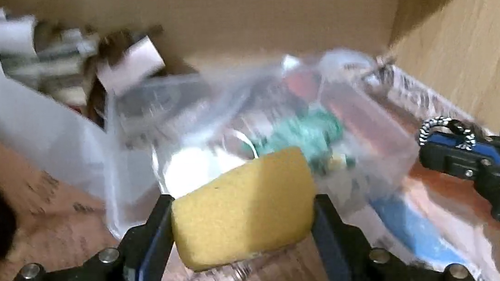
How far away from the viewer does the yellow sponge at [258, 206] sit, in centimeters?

10.6 centimeters

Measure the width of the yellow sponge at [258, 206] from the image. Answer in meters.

0.035 meters

